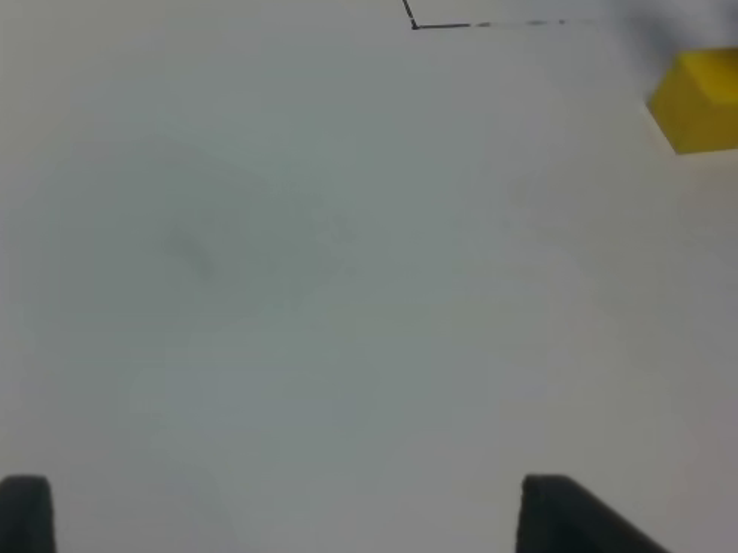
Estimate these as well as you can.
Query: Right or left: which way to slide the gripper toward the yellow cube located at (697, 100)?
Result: Right, that's it.
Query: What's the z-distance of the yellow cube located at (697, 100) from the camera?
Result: The yellow cube located at (697, 100) sits about 467 millimetres away.
